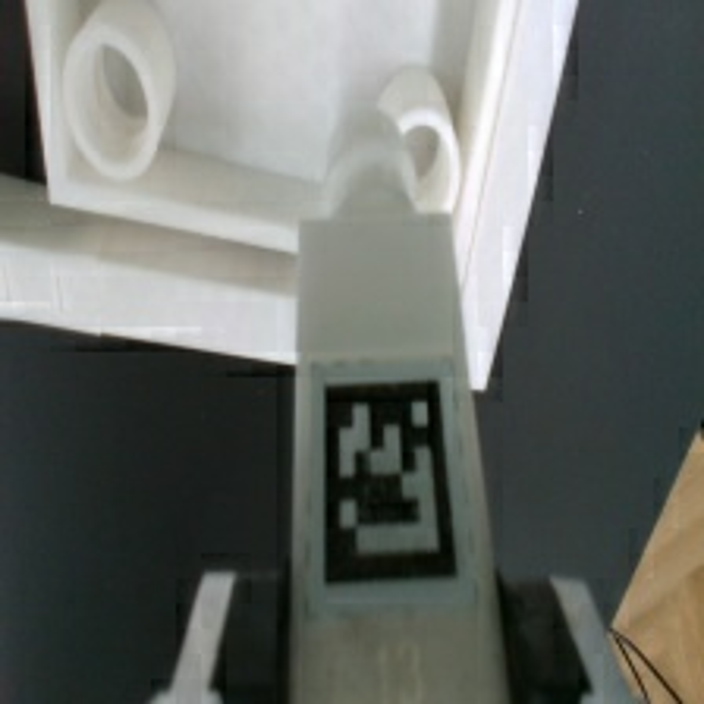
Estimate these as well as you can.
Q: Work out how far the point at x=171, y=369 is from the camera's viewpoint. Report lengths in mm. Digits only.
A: 256
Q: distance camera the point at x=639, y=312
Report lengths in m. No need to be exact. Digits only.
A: 0.26
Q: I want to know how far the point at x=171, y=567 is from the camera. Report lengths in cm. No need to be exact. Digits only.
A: 30
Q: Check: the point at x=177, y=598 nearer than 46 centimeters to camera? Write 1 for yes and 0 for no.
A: 1
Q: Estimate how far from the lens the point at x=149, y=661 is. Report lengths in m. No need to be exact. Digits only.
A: 0.33
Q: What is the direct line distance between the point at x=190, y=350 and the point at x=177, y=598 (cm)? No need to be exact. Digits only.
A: 11
